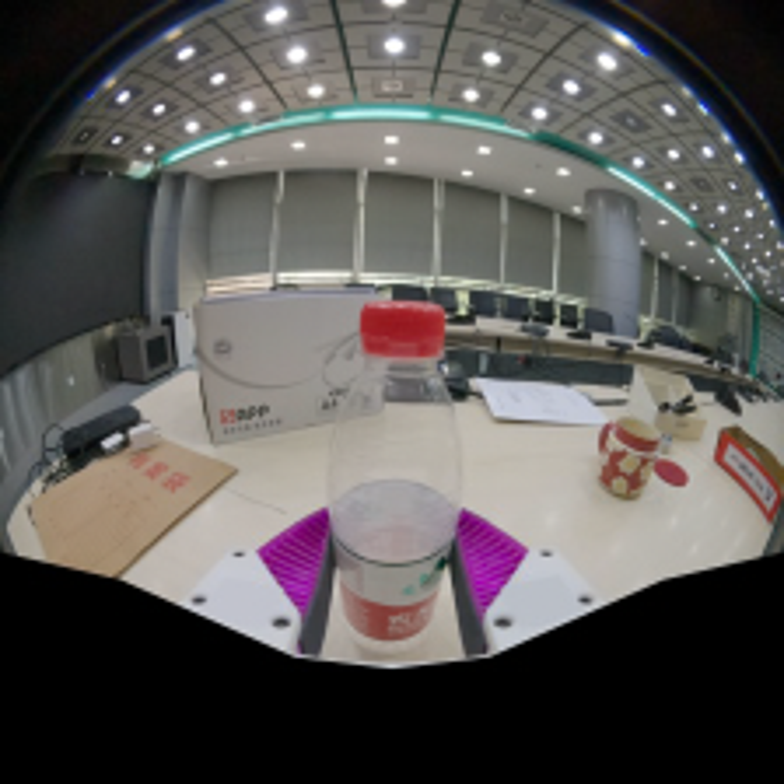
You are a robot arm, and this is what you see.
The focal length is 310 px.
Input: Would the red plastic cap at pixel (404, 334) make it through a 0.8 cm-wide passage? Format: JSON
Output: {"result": false}
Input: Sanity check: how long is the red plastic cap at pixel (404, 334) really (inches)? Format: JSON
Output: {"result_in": 1.1}
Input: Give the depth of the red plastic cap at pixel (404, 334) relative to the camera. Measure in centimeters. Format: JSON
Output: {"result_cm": 10.0}
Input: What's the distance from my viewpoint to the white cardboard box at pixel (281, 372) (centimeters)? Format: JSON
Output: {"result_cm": 44.3}
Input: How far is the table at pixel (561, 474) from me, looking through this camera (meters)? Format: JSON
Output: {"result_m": 0.381}
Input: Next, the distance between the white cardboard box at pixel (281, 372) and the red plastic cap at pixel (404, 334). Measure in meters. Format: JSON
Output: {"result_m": 0.384}
